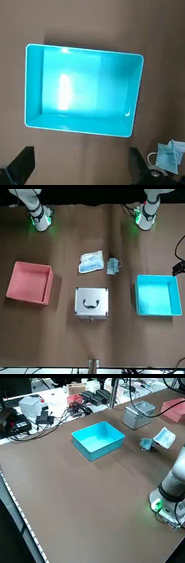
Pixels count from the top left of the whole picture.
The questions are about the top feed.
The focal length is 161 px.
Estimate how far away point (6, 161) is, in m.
0.610
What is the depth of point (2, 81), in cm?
54.4
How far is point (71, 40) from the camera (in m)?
0.511
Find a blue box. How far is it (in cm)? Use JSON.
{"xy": [82, 90], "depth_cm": 54.6}
